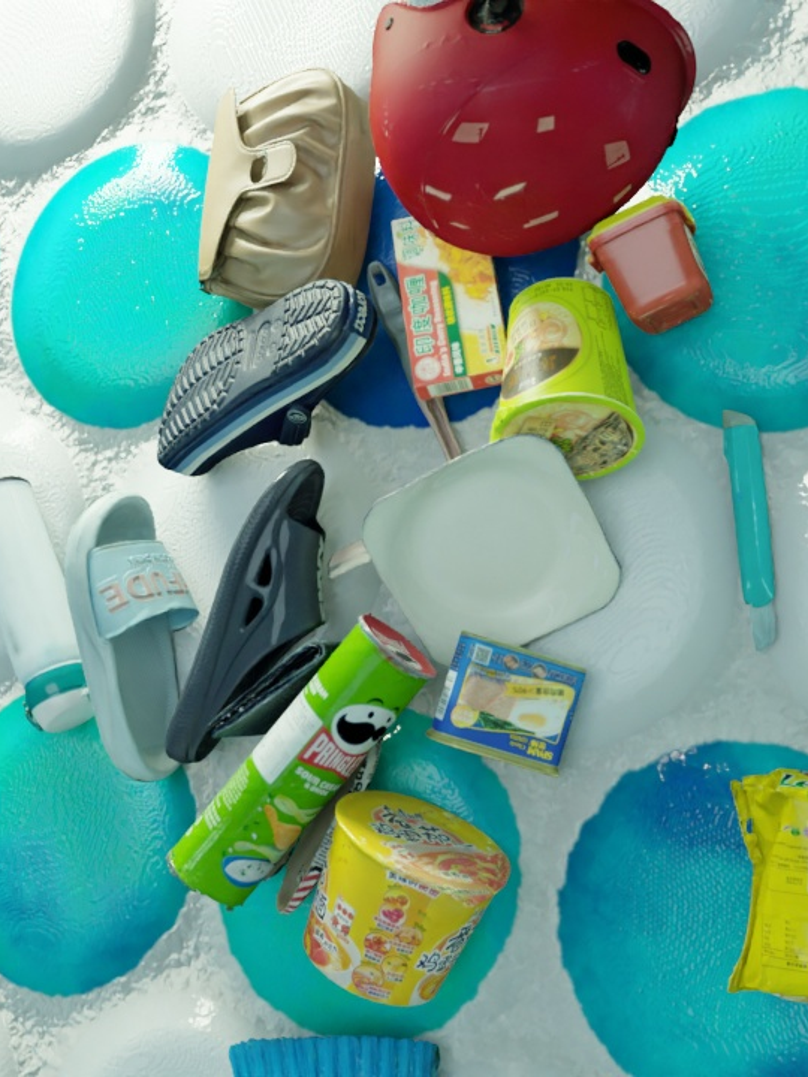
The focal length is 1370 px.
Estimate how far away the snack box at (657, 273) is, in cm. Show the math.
Edges: (625, 208), (687, 321)
True size across the view ≈ 9.6 cm
Size in the image = √((687 − 625)² + (321 − 208)²) = 129 px
Distance = focal length × true size / size in the image = 1370 × 9.6 / 129 = 102.0 cm
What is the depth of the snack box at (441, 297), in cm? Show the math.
Edges: (412, 217), (436, 398)
True size across the view ≈ 14.5 cm
Size in the image = √((436 − 412)² + (398 − 217)²) = 183 px
Distance = focal length × true size / size in the image = 1370 × 14.5 / 183 = 108.6 cm
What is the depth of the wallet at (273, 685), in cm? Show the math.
Edges: (218, 740), (332, 643)
True size across the view ≈ 11.7 cm
Size in the image = √((332 − 218)² + (740 − 643)²) = 150 px
Distance = focal length × true size / size in the image = 1370 × 11.7 / 150 = 106.9 cm
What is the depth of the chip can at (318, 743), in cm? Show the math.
Edges: (405, 637), (196, 891)
True size across the view ≈ 24.4 cm
Size in the image = √((405 − 196)² + (891 − 637)²) = 329 px
Distance = focal length × true size / size in the image = 1370 × 24.4 / 329 = 101.6 cm
